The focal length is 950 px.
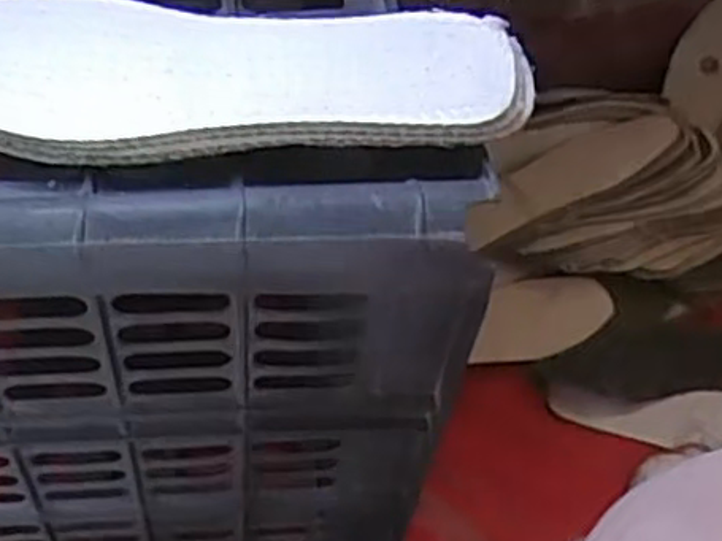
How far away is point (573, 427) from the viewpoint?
80.7 cm

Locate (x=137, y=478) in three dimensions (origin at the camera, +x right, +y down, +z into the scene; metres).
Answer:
(-0.111, 0.103, 0.470)

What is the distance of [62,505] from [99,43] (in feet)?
0.823

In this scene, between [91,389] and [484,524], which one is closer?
[91,389]

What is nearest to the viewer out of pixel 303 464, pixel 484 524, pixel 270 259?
pixel 270 259

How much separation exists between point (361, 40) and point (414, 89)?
0.034 metres

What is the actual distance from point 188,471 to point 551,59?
1.923 ft

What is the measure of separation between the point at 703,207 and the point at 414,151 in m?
0.594

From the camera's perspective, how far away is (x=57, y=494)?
1.552ft

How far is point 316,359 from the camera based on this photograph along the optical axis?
39.3cm

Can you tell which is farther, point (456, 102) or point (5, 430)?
point (5, 430)

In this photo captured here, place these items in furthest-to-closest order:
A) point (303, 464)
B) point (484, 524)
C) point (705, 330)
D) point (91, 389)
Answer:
point (705, 330) → point (484, 524) → point (303, 464) → point (91, 389)

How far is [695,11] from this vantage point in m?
0.897

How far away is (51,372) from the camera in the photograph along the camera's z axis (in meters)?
0.379

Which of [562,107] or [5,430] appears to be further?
[562,107]

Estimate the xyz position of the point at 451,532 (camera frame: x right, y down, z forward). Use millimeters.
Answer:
(63, 191, 728)

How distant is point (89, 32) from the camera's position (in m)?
0.353

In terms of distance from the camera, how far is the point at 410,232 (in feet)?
1.034

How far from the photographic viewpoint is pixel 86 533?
1.693 feet

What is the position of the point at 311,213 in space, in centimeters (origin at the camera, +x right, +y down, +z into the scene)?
(-1.7, -1.9, 31.4)

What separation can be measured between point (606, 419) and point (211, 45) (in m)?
0.564

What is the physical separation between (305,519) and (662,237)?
1.555 feet

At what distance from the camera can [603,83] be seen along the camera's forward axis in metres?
0.938
